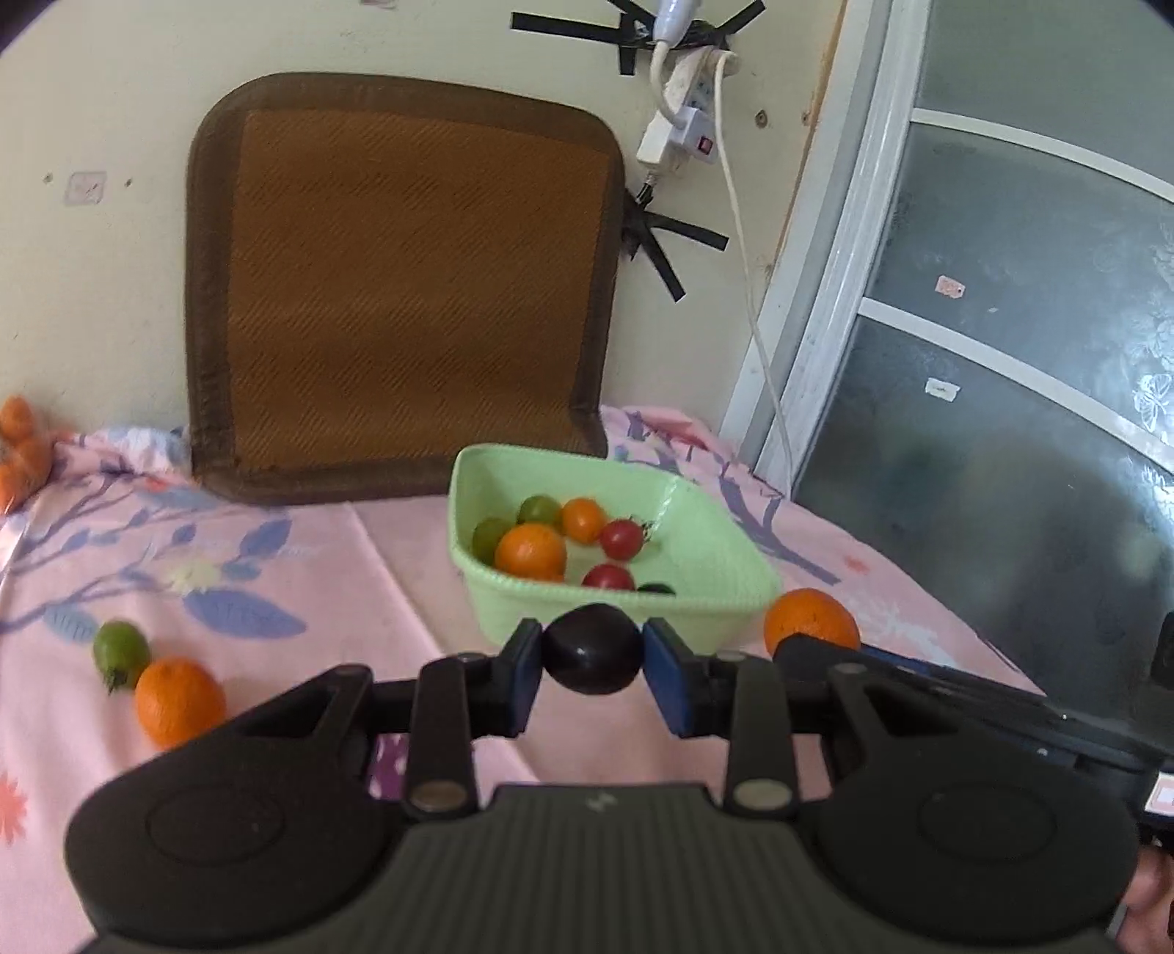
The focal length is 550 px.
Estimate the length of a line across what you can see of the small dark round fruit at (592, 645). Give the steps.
Physical size: about 2.5 cm
Opposite edges: (592, 605), (592, 694)
Size in the image = 694 - 605 = 89 px
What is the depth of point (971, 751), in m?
0.06
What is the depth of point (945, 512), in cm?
52.9
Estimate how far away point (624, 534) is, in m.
0.35
